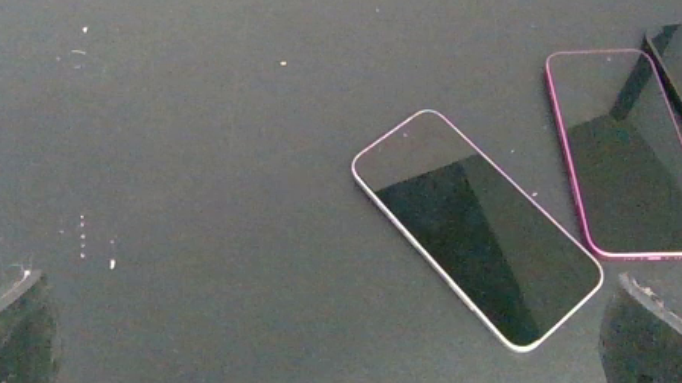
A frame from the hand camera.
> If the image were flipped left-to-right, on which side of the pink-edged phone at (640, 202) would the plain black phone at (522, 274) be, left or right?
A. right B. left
A.
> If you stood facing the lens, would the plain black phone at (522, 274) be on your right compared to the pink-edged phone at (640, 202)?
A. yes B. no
A.
